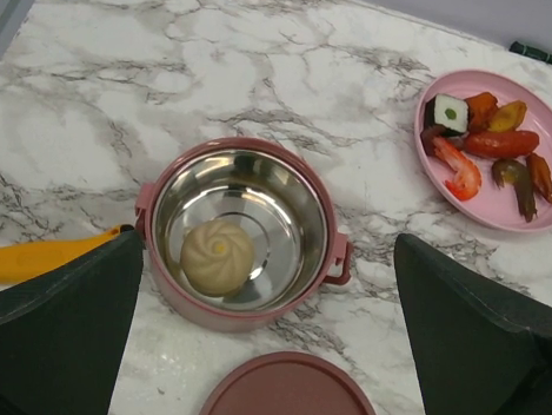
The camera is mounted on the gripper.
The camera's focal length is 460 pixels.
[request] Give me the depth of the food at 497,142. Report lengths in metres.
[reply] Close to 0.48 m.
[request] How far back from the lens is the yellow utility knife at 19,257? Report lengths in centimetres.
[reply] 35 cm from the camera.
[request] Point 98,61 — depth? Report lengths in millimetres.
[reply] 453 mm, roughly.
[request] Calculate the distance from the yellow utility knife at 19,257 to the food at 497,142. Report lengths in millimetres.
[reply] roughly 461 mm
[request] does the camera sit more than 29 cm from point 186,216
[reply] yes
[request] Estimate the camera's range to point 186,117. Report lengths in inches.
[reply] I'd estimate 18 in.
